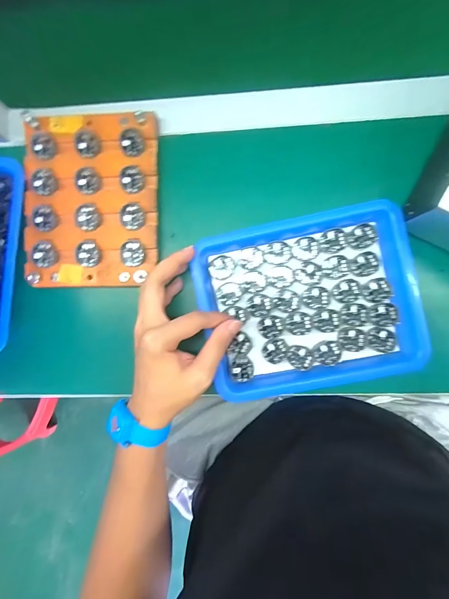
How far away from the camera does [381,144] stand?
34.1cm

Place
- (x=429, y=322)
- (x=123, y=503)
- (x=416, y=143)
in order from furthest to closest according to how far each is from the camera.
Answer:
(x=429, y=322) → (x=416, y=143) → (x=123, y=503)

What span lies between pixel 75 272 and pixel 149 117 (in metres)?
0.19

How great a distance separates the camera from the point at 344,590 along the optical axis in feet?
0.64

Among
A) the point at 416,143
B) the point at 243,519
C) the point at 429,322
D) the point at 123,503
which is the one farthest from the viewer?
the point at 429,322

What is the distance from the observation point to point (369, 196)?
346 mm

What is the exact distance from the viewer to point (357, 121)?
342 mm

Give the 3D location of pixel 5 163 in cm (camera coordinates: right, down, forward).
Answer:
(-22.6, -14.0, 31.6)

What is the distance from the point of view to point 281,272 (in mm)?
324

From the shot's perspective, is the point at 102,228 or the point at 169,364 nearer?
the point at 169,364

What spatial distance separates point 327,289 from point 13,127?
0.41 m

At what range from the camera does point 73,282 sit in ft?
1.11

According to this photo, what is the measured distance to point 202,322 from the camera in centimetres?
29.1

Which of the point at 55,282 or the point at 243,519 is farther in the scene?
the point at 55,282

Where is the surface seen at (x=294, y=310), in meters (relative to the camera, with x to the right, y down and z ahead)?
(0.074, 0.011, 0.322)

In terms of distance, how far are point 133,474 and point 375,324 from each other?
28.5cm

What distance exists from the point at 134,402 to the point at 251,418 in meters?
0.20

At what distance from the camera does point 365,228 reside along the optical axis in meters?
0.32

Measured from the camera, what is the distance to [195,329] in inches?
11.32

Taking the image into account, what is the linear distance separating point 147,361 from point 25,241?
202 mm

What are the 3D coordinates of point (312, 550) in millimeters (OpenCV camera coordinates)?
(64, 182, 221)

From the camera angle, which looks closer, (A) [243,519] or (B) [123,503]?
(A) [243,519]

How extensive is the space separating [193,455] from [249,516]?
0.17 m
